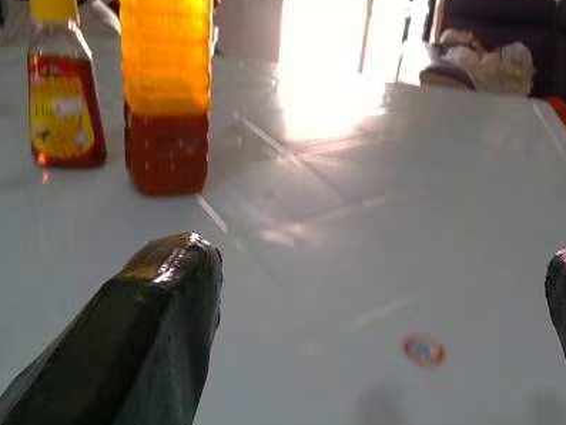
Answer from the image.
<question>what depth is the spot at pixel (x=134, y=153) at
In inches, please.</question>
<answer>The camera is 16.6 in from the spot at pixel (x=134, y=153).</answer>
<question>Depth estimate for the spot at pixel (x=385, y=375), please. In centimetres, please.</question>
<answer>Somewhere near 25.1 cm.</answer>
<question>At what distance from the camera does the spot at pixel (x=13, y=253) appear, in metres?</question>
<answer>About 0.327 m.</answer>
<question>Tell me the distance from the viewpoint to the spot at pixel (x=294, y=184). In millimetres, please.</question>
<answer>Roughly 453 mm.</answer>
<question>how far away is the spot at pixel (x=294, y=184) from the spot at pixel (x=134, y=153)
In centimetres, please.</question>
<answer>Straight line: 11.9 cm.</answer>
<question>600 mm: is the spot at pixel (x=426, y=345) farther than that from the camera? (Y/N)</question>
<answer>N.</answer>
